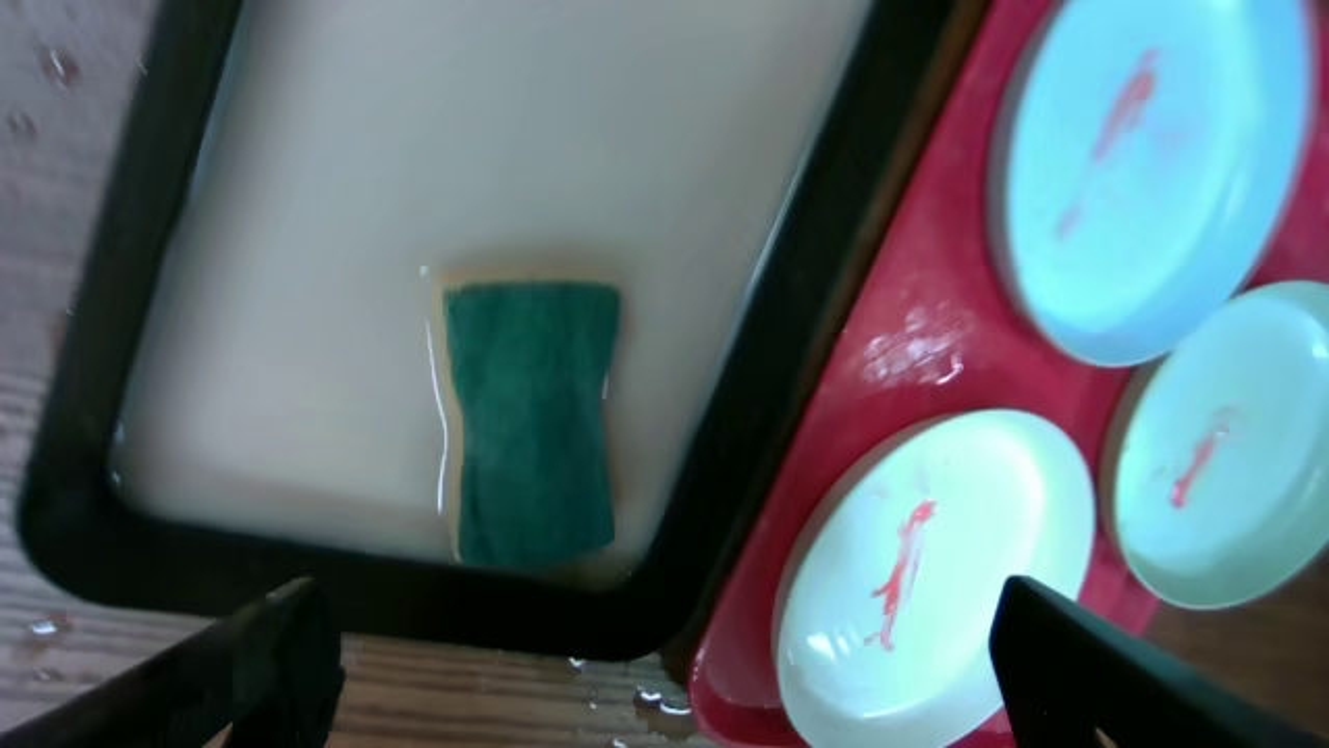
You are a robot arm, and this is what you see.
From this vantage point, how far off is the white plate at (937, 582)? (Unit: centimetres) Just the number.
33.2

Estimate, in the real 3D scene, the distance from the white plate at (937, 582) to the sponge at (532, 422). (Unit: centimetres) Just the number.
22.7

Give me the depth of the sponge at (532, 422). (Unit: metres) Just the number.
0.221

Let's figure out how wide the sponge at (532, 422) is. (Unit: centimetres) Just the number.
5.4

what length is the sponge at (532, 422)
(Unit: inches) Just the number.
4.0

